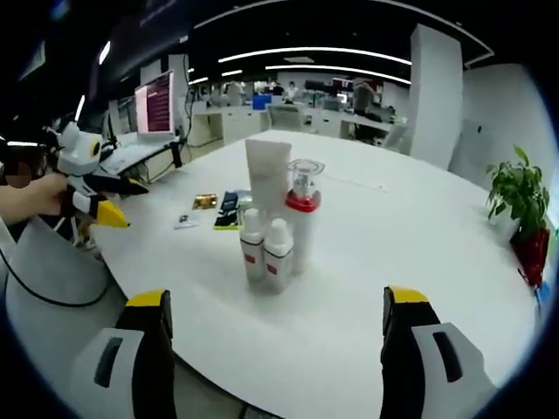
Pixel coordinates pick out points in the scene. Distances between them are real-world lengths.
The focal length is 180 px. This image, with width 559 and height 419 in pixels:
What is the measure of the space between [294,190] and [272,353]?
202 mm

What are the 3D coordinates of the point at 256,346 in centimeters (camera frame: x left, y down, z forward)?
(2.4, 16.7, 18.3)

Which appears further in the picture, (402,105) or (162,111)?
(402,105)

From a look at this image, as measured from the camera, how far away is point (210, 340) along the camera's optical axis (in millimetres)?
183

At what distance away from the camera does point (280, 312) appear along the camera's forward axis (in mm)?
224

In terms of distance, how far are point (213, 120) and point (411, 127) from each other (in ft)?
12.140

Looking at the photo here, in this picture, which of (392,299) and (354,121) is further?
(354,121)

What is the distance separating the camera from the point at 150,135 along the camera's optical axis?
1.865 ft

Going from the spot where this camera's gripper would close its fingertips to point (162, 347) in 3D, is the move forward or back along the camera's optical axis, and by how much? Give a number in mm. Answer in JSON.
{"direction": "back", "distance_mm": 76}

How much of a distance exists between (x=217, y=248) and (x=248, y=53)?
5.949 m

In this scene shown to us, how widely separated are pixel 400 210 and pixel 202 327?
1.661ft

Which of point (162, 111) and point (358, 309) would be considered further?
point (162, 111)

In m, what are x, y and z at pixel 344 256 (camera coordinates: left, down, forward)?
(-0.120, 0.080, 0.304)

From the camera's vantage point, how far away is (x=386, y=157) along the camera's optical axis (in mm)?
788

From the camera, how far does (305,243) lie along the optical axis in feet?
0.782

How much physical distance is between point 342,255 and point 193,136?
377.4 cm

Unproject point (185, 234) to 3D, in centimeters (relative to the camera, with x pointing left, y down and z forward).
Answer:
(18.7, 4.9, 34.9)

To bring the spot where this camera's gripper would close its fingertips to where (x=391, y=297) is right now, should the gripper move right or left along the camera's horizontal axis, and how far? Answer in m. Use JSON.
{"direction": "right", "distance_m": 0.053}

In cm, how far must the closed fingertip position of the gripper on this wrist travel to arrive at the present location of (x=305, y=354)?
13.0

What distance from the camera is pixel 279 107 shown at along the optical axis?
6.253 ft

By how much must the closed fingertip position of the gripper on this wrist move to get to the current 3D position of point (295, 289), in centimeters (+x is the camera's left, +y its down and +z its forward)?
(-1.7, 6.1, 12.7)

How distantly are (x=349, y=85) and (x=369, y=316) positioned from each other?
17.817ft

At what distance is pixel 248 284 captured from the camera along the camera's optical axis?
0.861 feet

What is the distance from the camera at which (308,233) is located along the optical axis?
228 millimetres

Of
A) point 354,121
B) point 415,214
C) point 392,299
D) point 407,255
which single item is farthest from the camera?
point 354,121

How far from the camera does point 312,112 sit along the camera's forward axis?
7.523ft

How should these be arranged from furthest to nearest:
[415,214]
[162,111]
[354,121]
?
[354,121], [162,111], [415,214]
